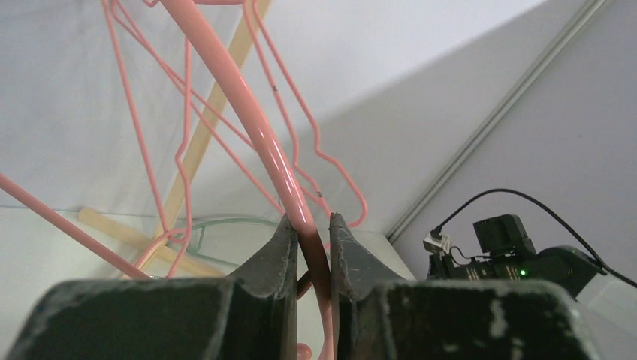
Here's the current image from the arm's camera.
Prompt: Is distance camera to the point at (214, 145) smaller than 100 centimetres?
Response: Yes.

Prompt: Where along the depth axis is the point at (433, 192), counting from the camera in cm? Round it. Write numbers in words.
Response: One hundred centimetres.

Prompt: The point at (131, 228) and the point at (450, 169): which is further from the camera?
Response: The point at (450, 169).

Prompt: Could you estimate how far the point at (362, 172) is from the camera in cm? Round it. Write numbers in words.
Response: Eighty-two centimetres.

Prompt: Verify: the point at (572, 88) has smaller depth from the camera than the point at (426, 224).
Response: Yes.

Prompt: Judging from the image, how far is the point at (572, 88) from the point at (433, 192) in cm? Round it. Write numbers in words.
Response: Forty-three centimetres.

